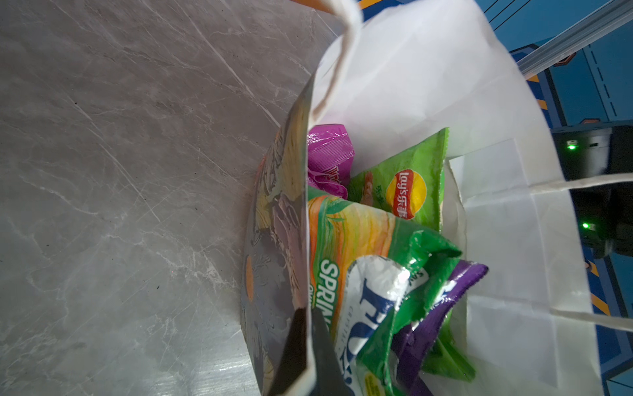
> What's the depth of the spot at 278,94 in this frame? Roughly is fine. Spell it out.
Fifteen inches.
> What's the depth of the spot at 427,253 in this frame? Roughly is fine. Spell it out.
Five inches.
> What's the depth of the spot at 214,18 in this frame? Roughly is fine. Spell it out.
Fifteen inches.
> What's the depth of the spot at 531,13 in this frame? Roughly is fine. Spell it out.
Twenty-one inches.
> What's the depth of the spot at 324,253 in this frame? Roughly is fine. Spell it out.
Five inches.
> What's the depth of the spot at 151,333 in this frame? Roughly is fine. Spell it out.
Ten inches.
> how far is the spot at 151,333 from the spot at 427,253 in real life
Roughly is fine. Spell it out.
Twelve inches.
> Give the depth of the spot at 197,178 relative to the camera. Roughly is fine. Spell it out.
Twelve inches.
